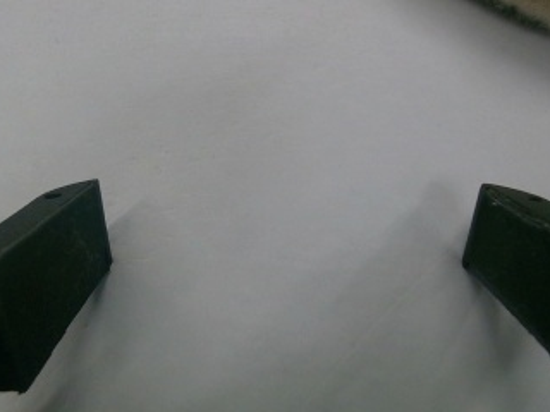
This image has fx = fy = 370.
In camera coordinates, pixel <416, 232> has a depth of 10.4 cm.
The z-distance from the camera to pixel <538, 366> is 9.1 cm.
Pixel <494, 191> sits 8.2 cm from the camera.
